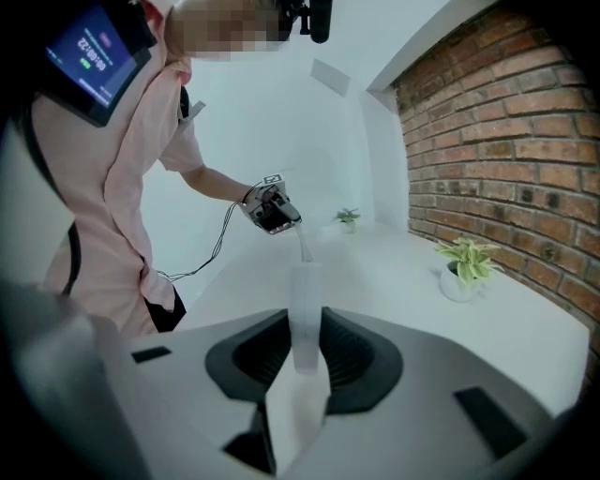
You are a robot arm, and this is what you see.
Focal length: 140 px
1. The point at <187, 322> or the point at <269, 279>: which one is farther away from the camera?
the point at <269, 279>
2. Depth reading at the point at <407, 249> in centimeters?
roughly 30.7 cm
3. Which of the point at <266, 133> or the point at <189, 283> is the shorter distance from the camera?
the point at <266, 133>
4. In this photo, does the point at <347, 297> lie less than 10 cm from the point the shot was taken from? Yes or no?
no
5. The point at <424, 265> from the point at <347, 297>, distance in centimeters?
roughly 17.8 cm
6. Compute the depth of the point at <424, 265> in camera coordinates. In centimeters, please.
roughly 23.0 cm
